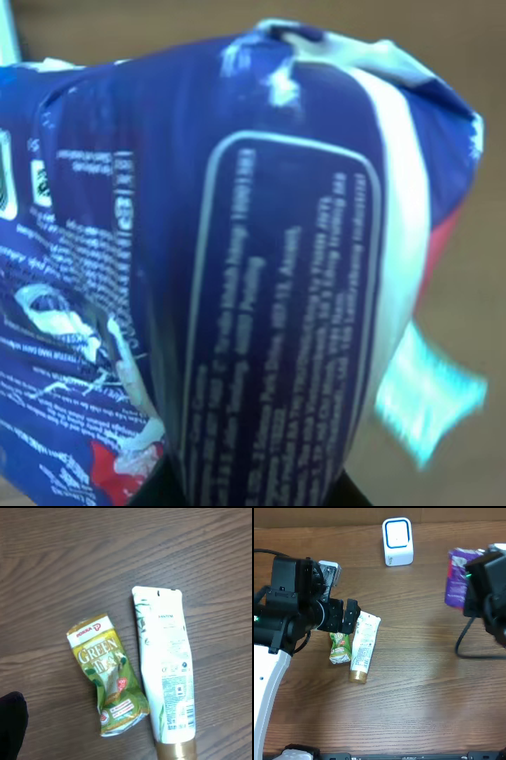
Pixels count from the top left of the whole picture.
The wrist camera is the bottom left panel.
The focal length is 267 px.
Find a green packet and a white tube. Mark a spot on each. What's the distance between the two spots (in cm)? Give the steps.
Green packet: pixel (106, 680), depth ~ 29.5 cm
White tube: pixel (164, 662), depth ~ 31.8 cm
Gap in the image plane ~ 6.7 cm
Depth gap = 31.8 - 29.5 = 2.3 cm
Distance = sqrt(gap in the image plane**2 + depth gap**2) = sqrt(6.7**2 + 2.3**2) = 7.1 cm
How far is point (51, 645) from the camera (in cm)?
33.8
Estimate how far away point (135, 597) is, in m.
0.323
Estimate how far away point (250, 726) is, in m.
0.355
